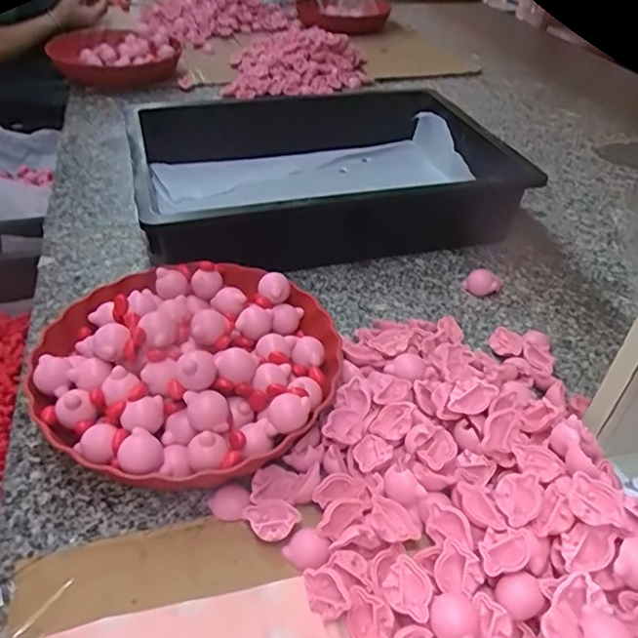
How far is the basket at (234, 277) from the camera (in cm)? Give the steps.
Edge pixels: (25, 376), (340, 374)
True span ≈ 25.9 cm
Apparent span = √((340 − 25)² + (376 − 374)²) = 315 px
Focal length ≈ 580 px
Distance = focal length × true span ÷ apparent span = 580 × 25.9 ÷ 315 = 47.7 cm
